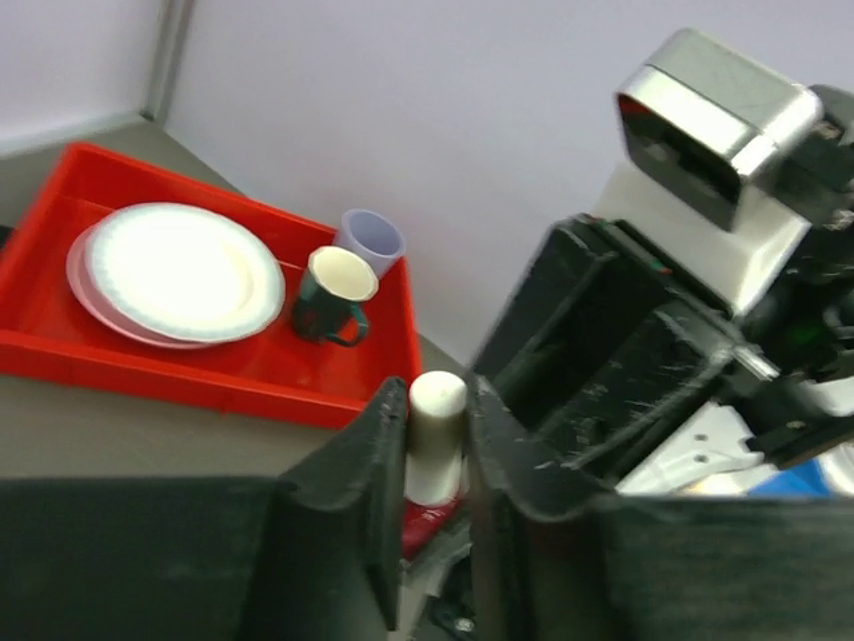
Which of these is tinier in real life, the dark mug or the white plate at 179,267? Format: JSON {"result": "dark mug"}
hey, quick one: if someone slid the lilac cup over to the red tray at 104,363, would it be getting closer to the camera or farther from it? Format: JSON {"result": "closer"}
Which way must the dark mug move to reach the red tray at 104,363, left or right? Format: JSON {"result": "left"}
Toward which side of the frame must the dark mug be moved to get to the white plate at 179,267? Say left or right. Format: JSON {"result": "left"}
